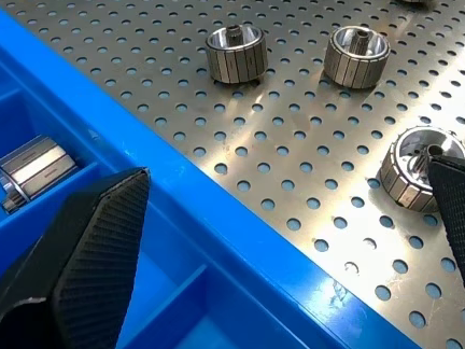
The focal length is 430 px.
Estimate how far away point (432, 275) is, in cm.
18.5
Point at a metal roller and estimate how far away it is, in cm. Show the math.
Pixel: (237, 49)
Edges: (208, 58), (266, 49)
Size in pixels = √((266 - 208)² + (58 - 49)²) = 59 px
Actual size ≈ 3.6 cm
Distance = focal length · actual size / size in pixels = 430 · 3.6 / 59 = 26.2 cm
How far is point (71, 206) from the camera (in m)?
0.079
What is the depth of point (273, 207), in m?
0.205
